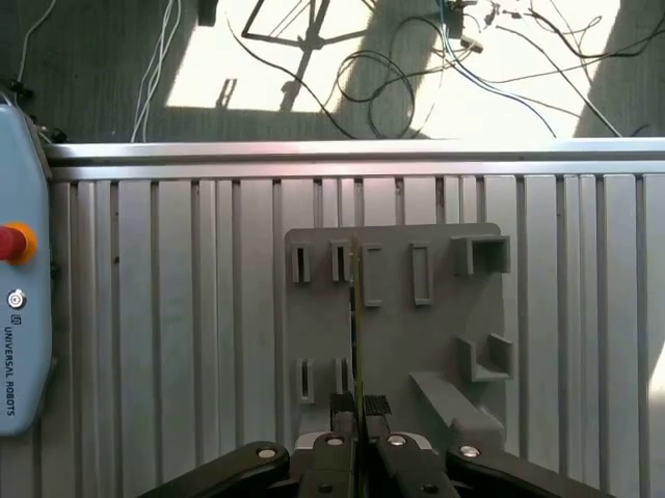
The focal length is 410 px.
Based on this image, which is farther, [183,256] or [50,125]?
[50,125]

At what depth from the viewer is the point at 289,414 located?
39.6cm

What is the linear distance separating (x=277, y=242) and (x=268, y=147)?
92 mm

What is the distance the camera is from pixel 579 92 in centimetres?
125.6

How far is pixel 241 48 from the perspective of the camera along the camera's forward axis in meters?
1.243

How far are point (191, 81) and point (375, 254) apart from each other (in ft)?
3.633

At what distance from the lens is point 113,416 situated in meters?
0.394

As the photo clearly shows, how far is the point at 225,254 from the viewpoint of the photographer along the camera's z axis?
0.397 metres

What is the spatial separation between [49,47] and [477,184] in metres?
1.427

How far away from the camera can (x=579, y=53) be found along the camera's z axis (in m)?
1.256

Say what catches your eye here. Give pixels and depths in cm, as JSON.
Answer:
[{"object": "pale blue teach pendant", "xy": [21, 343], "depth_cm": 35.7}]

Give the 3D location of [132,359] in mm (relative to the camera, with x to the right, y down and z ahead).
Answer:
(-192, 101, 395)

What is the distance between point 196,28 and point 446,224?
3.918ft

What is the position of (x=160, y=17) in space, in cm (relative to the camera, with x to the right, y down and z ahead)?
(-51.9, -72.7, 124.1)

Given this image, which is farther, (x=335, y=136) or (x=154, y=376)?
(x=335, y=136)

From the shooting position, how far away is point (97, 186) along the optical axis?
396 mm

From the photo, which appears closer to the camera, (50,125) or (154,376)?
(154,376)

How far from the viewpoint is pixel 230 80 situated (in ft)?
4.075
